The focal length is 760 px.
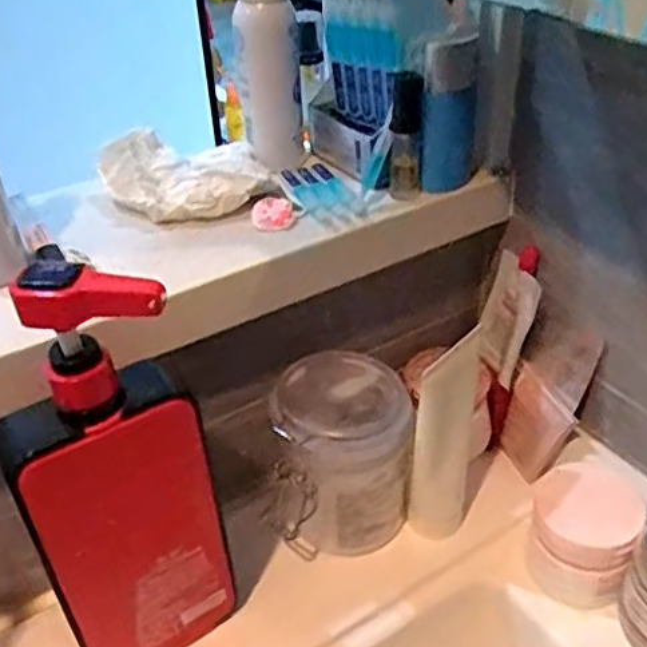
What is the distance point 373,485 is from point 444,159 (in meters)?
0.230

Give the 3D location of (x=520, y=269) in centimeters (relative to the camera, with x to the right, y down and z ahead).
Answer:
(15.1, -4.1, 57.6)

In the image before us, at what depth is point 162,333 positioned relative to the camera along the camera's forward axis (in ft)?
1.459

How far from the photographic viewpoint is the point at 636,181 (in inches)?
18.57

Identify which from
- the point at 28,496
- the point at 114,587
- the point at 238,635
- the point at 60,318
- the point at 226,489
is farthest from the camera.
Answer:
the point at 226,489

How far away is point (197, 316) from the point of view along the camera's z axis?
0.455m

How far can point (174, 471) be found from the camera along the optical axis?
40.8 cm

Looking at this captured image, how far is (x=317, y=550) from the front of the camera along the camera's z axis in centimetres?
54.4

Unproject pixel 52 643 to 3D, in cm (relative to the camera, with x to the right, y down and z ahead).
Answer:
(-17.5, 20.7, 49.8)

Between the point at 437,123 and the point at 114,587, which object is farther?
the point at 437,123

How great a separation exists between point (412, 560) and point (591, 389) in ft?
0.598

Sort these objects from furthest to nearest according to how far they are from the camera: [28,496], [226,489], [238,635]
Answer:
1. [226,489]
2. [238,635]
3. [28,496]

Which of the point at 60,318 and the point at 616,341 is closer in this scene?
the point at 60,318

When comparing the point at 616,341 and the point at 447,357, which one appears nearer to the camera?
the point at 447,357

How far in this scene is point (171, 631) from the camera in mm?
477

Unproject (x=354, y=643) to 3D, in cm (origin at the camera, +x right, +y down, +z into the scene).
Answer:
(2.1, 21.1, 50.3)

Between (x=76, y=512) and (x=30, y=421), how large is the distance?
0.064 metres

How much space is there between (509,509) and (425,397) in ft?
0.547

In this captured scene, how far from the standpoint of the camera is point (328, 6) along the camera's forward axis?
52.8 centimetres

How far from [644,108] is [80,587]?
42.2cm

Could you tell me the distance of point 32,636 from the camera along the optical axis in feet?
1.636

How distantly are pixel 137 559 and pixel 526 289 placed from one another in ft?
1.082

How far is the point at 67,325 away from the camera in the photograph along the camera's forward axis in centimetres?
33.8
